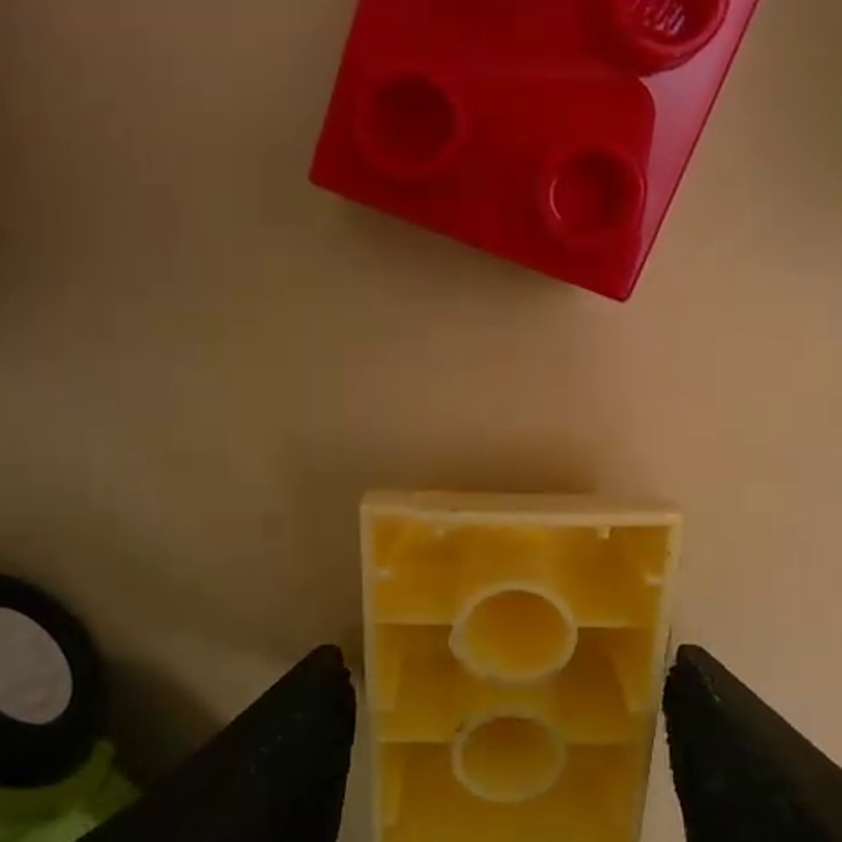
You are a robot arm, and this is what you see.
> distance from camera to the yellow block at [514, 683], in centimeters? No need to be exact. Don't use digits.
eight centimetres
> Is the black wheel at [16, 675] sitting left or right of the fingertips?
left
> What would it take, sideways and vertically, for the arm to point at the yellow block at [514, 683], in centimeters? No need to be exact. Don't use digits.
right zero centimetres, then up one centimetre
> How far should the fingers shift up or down, in the wrist frame, to be in line with the black wheel at [16, 675], in centimeters? No need to be exact. Don't use digits.
up one centimetre
